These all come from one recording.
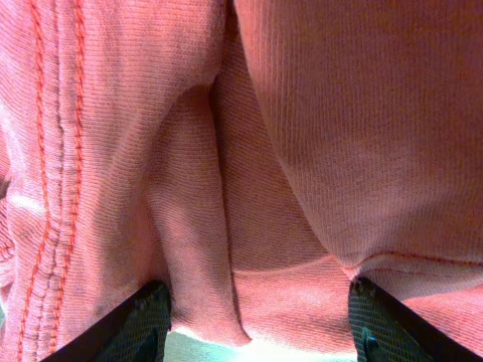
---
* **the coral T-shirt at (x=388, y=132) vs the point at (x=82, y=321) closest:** the coral T-shirt at (x=388, y=132)
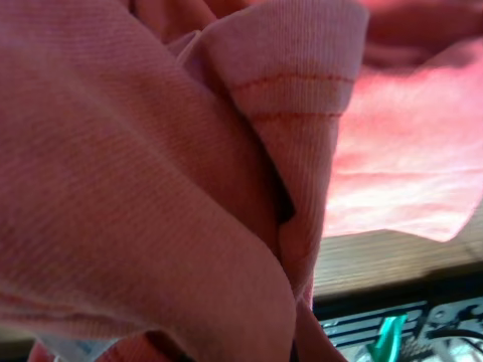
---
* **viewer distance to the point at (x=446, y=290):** 0.31 metres
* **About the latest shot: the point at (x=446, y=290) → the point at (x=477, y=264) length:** 0.04 metres
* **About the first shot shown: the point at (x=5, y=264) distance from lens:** 0.09 metres
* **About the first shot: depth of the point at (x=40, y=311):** 0.09 metres
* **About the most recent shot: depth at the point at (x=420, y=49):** 0.17 metres
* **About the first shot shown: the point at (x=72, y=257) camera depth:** 0.08 metres
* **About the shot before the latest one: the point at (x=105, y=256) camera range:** 0.08 metres
